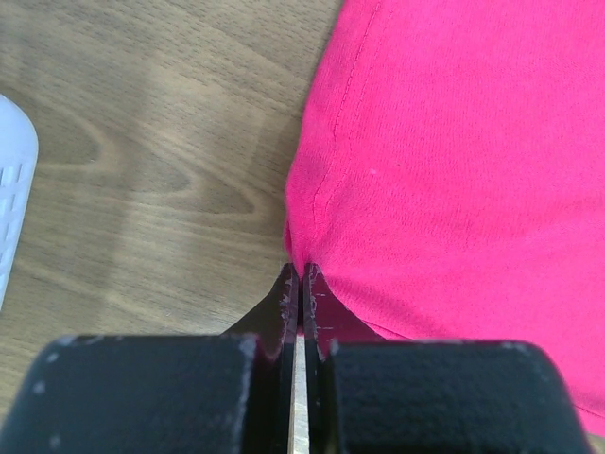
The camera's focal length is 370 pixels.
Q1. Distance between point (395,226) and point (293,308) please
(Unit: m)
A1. 0.068 metres.

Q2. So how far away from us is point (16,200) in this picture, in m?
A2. 0.123 metres.

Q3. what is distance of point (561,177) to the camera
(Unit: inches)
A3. 6.0 inches.

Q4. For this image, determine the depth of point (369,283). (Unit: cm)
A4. 15.1 centimetres.

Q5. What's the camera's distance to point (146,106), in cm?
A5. 14.2 centimetres.

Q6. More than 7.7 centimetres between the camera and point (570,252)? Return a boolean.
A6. True

